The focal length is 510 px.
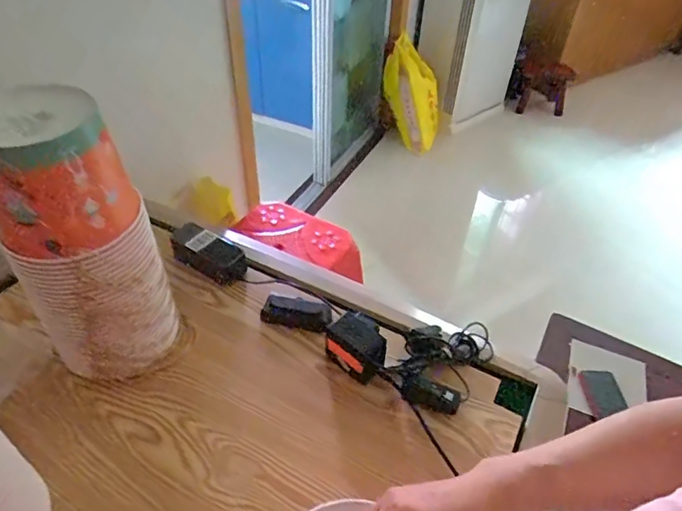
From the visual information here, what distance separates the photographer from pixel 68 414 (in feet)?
2.137

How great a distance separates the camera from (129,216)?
23.29 inches

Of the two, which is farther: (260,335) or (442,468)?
(260,335)

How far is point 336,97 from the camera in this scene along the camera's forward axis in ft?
7.361

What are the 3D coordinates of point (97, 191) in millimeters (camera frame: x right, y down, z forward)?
(-258, -68, 542)

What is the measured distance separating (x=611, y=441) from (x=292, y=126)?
2.257 meters

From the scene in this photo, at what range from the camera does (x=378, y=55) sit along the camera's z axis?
2228 mm

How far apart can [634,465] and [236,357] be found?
1.688 ft

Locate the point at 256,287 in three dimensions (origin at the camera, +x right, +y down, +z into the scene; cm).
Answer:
(-13.8, 5.2, 82.7)

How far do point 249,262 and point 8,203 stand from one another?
406 millimetres

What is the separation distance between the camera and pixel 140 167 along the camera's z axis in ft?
4.223

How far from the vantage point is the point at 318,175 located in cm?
238.8

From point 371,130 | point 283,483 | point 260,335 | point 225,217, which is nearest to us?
point 283,483

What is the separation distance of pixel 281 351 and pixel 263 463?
168mm

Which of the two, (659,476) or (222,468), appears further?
(222,468)

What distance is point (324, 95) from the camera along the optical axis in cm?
219.8

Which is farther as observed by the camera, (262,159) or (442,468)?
(262,159)

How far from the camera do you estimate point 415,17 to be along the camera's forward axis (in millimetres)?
2467

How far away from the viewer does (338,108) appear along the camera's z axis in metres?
2.290

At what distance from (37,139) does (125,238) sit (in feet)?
0.453

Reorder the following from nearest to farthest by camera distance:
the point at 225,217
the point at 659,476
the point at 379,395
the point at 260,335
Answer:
the point at 659,476 → the point at 379,395 → the point at 260,335 → the point at 225,217

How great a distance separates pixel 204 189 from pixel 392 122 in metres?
1.332

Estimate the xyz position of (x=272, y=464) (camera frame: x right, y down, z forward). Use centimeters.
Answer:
(-8.5, 25.9, 63.3)
